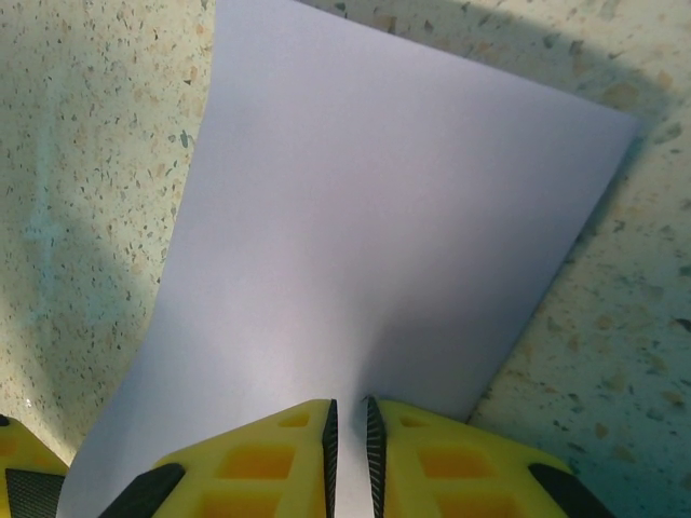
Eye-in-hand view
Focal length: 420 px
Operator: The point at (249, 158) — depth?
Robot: ~107 mm
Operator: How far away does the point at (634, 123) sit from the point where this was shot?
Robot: ~64 mm
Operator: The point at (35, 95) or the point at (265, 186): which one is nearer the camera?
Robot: The point at (265, 186)
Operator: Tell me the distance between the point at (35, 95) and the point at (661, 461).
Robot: ~232 mm
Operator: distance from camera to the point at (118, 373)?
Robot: ~156 mm
